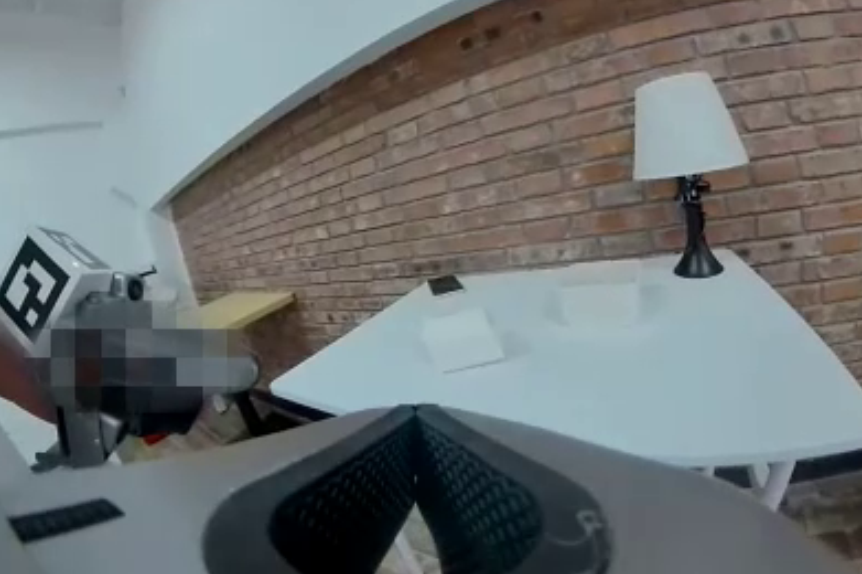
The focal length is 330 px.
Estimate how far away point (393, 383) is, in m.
0.482
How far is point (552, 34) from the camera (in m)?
0.682
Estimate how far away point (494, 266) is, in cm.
91.7
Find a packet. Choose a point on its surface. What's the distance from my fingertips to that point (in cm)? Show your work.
Where the fingertips would meet: at (398, 412), depth ~ 10.7 cm
Packet: at (461, 336), depth ~ 46.0 cm
Ahead = object depth - fingertip depth = 46.0 - 10.7 = 35.3 cm
Right of the fingertips ~ 6.7 cm
Down from the fingertips ~ 6.2 cm
Straight-line distance = sqrt(ahead**2 + right**2 + down**2) = sqrt(35.3**2 + 6.7**2 + 6.2**2) = 36.5 cm
